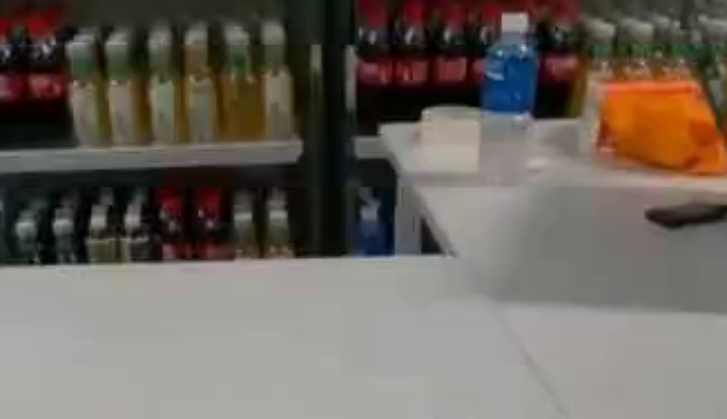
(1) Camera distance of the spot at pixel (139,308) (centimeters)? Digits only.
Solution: 62.1
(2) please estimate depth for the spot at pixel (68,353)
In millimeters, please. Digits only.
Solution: 542
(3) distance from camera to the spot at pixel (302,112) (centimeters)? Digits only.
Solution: 138.8
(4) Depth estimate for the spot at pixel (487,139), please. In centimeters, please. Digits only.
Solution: 97.3
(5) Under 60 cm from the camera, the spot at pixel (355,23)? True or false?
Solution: false
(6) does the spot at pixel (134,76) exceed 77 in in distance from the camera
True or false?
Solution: false
